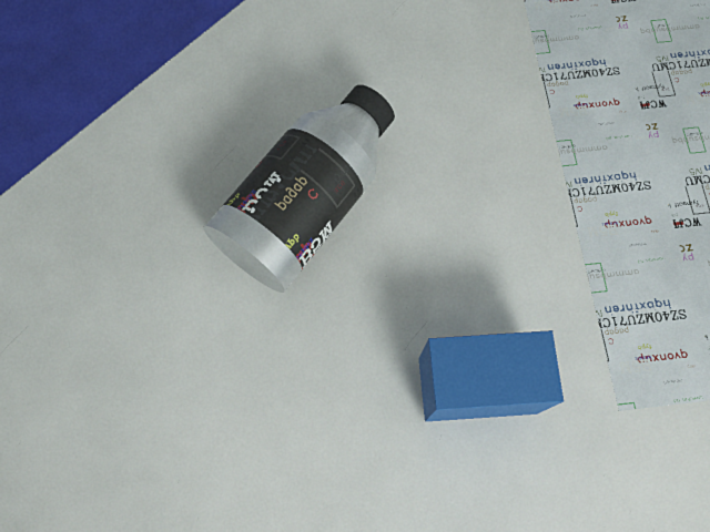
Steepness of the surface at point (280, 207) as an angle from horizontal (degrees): 12
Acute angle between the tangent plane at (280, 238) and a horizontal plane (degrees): 33
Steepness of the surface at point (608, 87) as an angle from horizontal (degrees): 0
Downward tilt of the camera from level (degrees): 71
